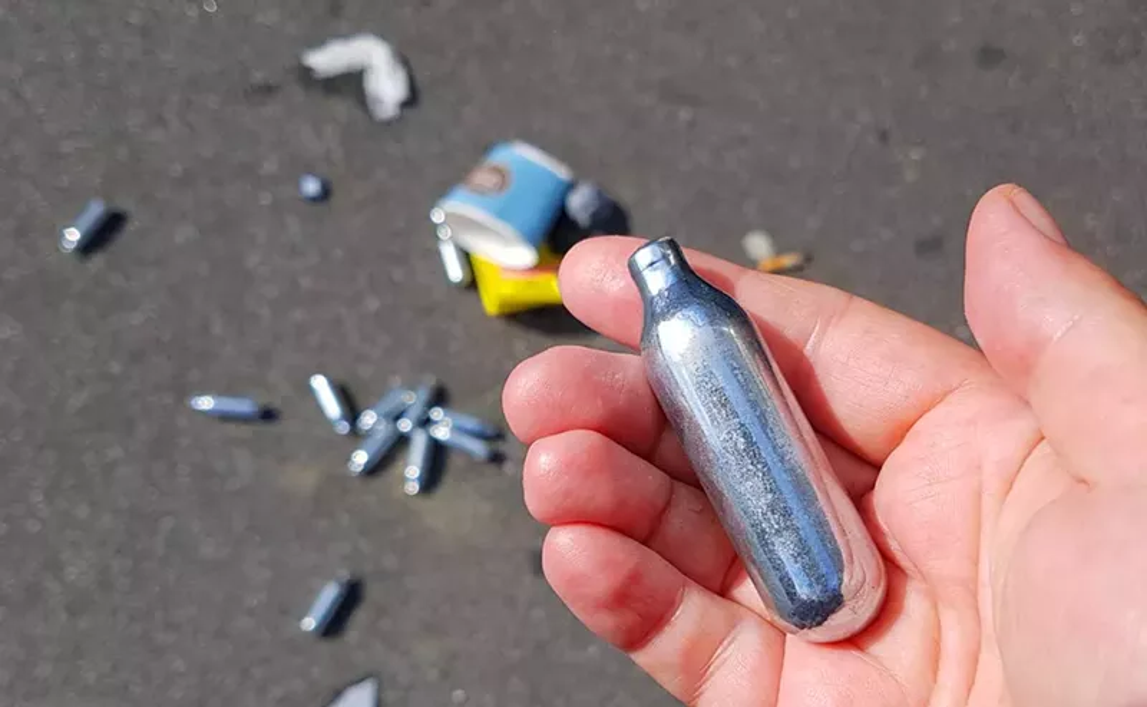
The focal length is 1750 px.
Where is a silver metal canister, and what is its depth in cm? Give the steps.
Position in the image: (756, 453)
Opposite edges: (647, 244), (850, 634)
Span in pixels = √((850 − 647)² + (634 − 244)²) = 440 px
Real span ≈ 6.4 cm
Distance from the camera = focal length × real span ÷ span in pixels = 1750 × 6.4 ÷ 440 = 25.5 cm
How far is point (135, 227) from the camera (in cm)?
35.8
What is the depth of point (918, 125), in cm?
36.0
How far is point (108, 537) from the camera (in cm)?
33.7
